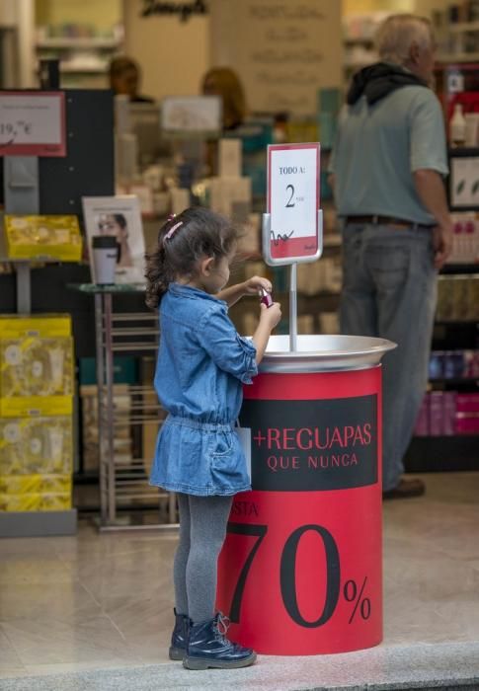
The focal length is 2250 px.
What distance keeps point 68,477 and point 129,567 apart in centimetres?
80

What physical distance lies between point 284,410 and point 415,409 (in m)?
3.42

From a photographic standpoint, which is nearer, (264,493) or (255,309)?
(264,493)

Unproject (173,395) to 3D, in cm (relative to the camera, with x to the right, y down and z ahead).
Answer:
(-17, 13, 587)

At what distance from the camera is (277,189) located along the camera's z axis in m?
6.08

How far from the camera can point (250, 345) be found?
5739 mm

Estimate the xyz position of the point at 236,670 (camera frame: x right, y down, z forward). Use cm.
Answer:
(-1, 85, 589)

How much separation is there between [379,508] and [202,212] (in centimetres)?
98

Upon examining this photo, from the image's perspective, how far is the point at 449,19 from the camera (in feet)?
69.1

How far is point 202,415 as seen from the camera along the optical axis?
18.9 ft

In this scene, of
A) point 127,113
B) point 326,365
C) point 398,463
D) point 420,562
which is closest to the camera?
point 326,365

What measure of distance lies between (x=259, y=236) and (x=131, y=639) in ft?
16.9

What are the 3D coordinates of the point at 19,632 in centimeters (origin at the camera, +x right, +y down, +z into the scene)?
(-65, 85, 667)

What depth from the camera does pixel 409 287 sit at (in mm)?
9057

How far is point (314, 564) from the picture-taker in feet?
19.5

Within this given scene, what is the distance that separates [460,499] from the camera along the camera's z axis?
31.1 feet

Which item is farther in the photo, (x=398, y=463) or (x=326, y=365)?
(x=398, y=463)

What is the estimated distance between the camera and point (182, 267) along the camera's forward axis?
5846 millimetres

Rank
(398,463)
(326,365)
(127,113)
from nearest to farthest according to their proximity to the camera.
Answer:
(326,365) → (398,463) → (127,113)

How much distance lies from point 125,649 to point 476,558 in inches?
77.0

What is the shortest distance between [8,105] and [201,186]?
9.12ft

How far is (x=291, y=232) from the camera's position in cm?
620

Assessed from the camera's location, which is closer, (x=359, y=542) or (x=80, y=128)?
(x=359, y=542)
